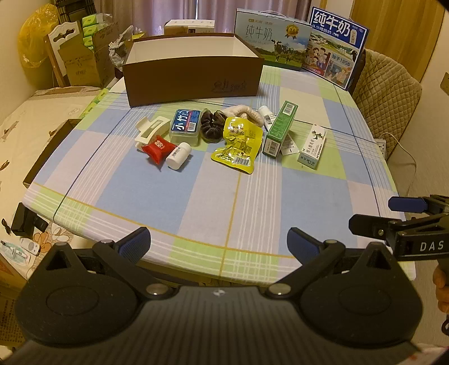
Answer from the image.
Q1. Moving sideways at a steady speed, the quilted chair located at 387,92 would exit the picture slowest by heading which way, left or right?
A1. left

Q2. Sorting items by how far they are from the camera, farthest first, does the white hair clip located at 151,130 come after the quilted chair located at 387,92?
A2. yes

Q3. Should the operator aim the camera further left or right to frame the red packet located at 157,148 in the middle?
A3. left

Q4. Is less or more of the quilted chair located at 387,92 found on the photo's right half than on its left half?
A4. more

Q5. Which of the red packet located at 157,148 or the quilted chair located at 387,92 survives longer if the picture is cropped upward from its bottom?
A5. the quilted chair

